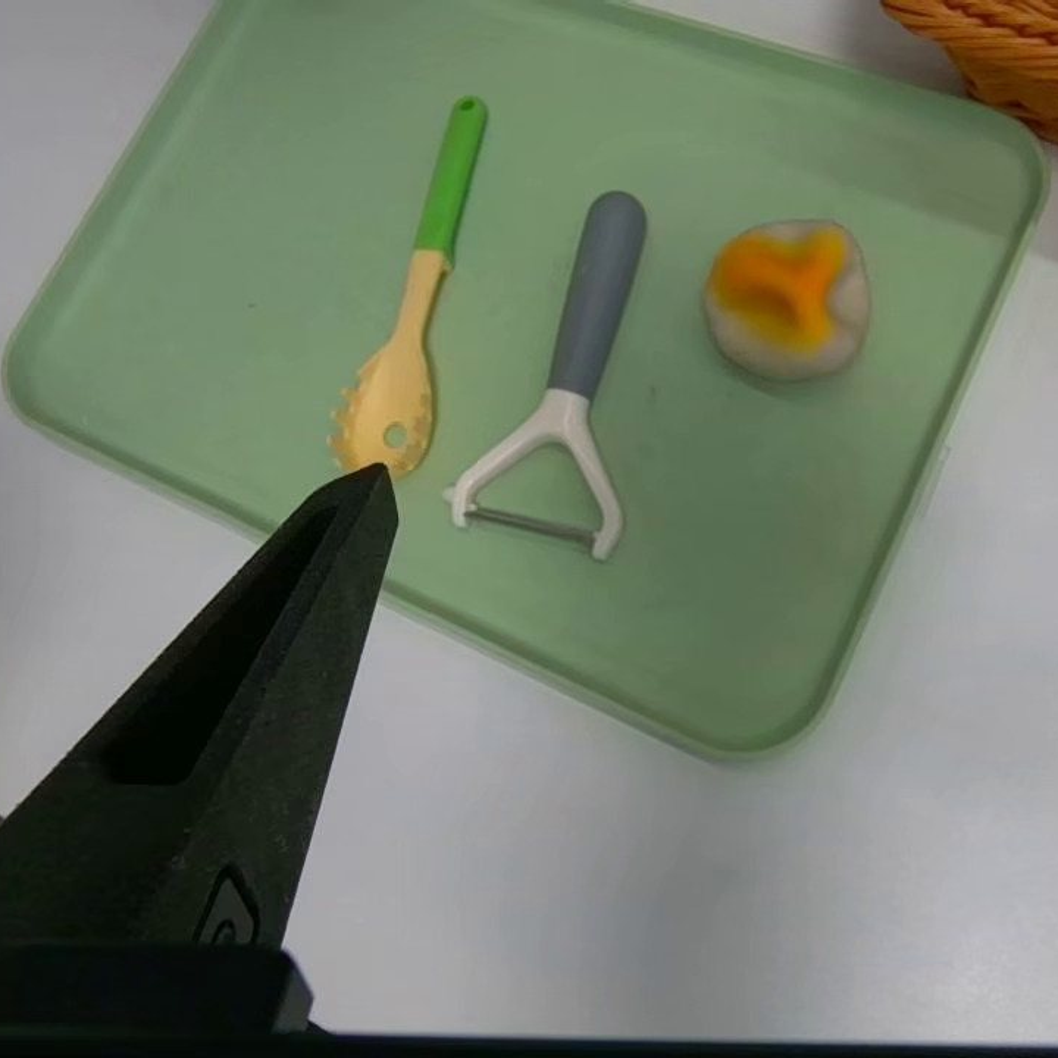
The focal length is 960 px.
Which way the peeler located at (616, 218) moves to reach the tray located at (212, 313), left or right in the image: left.
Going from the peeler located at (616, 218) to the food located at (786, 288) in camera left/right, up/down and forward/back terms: 0.06 m to the right, 0.04 m down and 0.04 m back.
